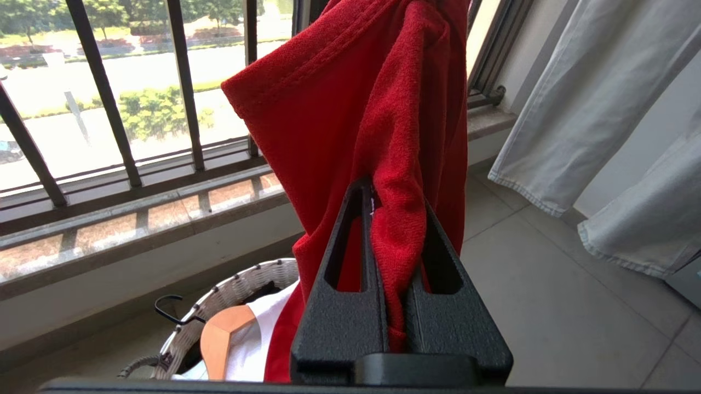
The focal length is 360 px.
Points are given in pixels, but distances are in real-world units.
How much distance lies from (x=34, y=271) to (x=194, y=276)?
32.0cm

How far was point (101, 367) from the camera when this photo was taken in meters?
0.776

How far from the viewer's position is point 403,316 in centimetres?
8.1

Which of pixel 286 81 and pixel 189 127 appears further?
pixel 189 127

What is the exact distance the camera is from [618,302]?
1.140 meters

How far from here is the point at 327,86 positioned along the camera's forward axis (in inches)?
4.92

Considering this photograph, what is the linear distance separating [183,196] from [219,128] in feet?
0.571

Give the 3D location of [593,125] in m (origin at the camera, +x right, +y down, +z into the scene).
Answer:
(0.443, -0.142, 0.641)

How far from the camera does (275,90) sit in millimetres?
126

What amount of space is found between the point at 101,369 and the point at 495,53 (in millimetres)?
1446

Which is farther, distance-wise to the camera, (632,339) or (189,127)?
(632,339)

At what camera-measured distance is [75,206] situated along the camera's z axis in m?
0.670

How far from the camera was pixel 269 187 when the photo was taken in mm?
867

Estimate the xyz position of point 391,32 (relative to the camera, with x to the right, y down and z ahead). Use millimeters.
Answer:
(14, -58, 119)

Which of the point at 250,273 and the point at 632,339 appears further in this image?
the point at 632,339

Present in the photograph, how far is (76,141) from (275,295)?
463 millimetres

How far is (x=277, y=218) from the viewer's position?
925 millimetres
